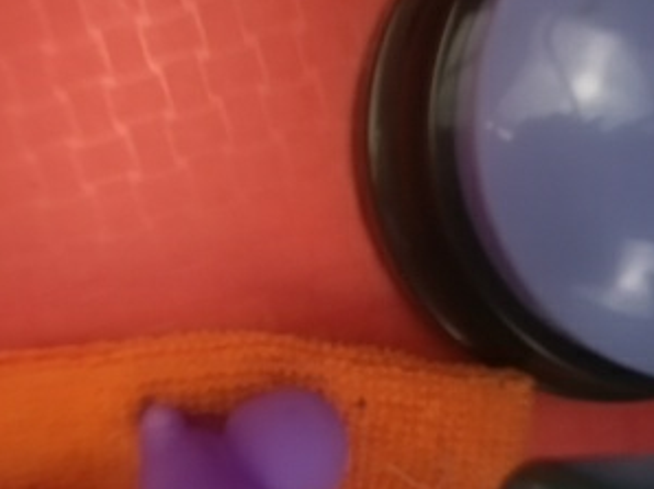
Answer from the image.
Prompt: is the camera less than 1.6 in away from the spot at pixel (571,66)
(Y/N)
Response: N

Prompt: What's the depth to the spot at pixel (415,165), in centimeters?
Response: 10.4 cm

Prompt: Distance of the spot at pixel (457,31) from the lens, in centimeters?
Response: 9.7 cm

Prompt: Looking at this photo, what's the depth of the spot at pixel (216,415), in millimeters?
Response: 102 mm

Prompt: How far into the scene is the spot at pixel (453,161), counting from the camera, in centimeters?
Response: 9.6 cm

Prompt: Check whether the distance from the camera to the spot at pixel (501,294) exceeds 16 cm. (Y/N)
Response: N

